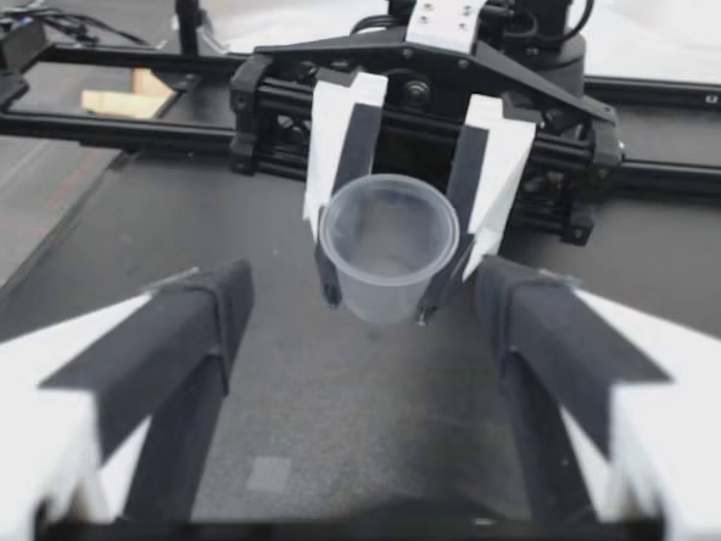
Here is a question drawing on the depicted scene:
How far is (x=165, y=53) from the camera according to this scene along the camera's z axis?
0.823 meters

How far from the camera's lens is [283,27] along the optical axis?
851mm

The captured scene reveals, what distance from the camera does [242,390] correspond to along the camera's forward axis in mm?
434

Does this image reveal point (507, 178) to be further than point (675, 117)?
No

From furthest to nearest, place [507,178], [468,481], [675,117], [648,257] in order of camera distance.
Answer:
[675,117] > [648,257] > [468,481] > [507,178]

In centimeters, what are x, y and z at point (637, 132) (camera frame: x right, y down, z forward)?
(25.6, -12.8, 72.2)

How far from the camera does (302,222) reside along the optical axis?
0.586 m

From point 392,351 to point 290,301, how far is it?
81 millimetres

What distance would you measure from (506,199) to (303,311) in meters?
0.241

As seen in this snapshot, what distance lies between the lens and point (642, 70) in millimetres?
840

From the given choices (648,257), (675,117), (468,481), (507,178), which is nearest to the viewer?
(507,178)

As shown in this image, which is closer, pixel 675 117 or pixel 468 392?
pixel 468 392

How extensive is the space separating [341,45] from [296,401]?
20.6 cm

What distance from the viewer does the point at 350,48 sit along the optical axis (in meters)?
0.297

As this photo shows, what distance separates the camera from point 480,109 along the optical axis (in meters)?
0.284

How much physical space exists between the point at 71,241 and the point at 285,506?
294mm

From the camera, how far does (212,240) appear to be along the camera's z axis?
22.12 inches

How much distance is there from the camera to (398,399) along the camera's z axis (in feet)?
1.414

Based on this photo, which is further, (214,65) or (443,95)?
(214,65)

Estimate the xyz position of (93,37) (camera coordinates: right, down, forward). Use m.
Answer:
(-0.300, -0.263, 0.869)

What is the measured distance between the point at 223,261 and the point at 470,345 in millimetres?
184

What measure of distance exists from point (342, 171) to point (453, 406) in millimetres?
193

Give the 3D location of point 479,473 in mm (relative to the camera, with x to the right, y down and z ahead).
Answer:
(59, 102, 388)
